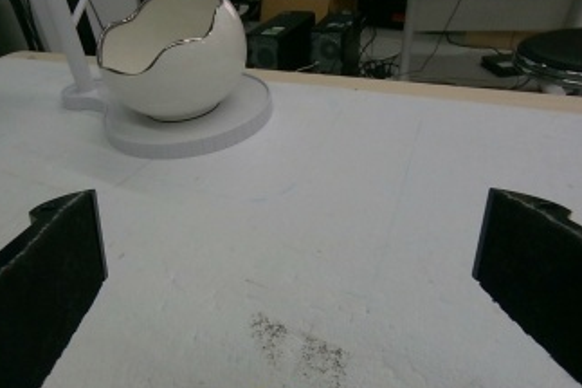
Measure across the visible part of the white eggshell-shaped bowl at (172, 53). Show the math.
Actual span ≈ 12.4 cm
Opposite edges: (108, 90), (240, 23)
Span in the image = √((240 - 108)² + (90 - 23)²) = 148 px
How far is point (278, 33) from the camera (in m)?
1.635
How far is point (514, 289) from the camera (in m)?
0.082
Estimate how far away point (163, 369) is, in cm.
18.4
